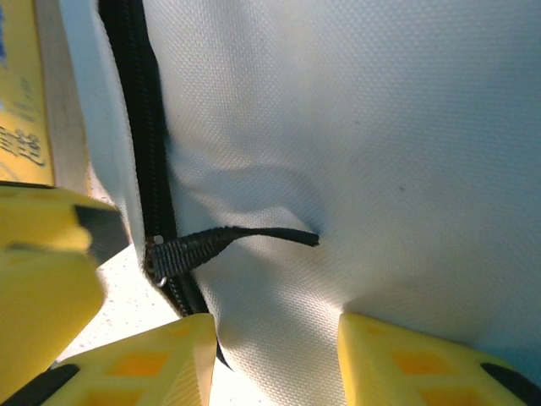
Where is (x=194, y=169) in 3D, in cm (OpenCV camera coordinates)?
(-2.4, -1.2, 10.5)

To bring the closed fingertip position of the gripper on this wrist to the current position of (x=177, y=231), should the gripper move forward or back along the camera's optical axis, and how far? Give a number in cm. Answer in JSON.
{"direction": "forward", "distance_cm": 2.9}

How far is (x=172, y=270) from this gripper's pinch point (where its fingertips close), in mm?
37

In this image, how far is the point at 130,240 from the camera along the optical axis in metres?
0.13

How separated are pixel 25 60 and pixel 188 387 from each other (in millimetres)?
159

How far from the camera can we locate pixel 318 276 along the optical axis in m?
0.09

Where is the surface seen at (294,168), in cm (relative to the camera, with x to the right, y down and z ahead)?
(0.6, -0.9, 8.4)

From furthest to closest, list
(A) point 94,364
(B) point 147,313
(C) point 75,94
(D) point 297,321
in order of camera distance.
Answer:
(B) point 147,313 → (C) point 75,94 → (D) point 297,321 → (A) point 94,364

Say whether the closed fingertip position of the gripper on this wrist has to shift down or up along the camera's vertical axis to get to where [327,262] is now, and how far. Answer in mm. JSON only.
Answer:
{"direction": "up", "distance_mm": 20}

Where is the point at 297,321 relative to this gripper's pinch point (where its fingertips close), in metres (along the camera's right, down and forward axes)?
(0.006, 0.000, 0.006)

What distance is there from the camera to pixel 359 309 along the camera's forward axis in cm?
8.5

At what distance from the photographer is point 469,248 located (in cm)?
6.6

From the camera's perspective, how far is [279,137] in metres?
0.08

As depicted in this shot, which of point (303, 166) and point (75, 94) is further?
point (75, 94)

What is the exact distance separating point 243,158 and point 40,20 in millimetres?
115

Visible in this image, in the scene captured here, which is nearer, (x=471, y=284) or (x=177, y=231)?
(x=471, y=284)

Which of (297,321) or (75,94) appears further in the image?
(75,94)

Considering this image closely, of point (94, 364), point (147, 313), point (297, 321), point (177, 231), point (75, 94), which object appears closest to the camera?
point (94, 364)

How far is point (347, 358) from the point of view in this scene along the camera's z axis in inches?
3.18

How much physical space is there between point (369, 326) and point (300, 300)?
22 mm

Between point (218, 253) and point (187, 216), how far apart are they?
0.072ft

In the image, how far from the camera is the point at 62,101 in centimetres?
15.4

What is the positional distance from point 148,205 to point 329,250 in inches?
2.64

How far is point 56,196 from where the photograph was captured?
4.73 inches

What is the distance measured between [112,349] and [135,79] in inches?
3.08

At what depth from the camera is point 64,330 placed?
73 millimetres

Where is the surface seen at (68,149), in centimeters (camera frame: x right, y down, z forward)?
(-10.3, -2.9, 16.6)
